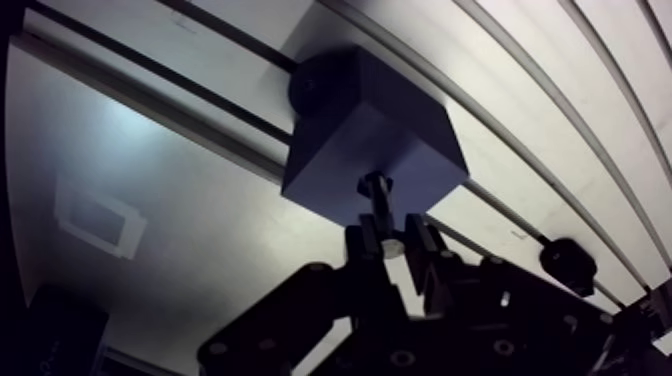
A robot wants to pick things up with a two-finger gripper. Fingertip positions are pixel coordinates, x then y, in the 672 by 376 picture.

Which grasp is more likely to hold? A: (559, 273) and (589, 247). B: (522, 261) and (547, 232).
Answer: A

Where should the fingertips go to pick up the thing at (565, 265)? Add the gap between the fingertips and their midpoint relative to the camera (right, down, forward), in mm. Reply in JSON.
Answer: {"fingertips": [[560, 280], [599, 242]], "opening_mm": 69, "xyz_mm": [280, 77, 344]}

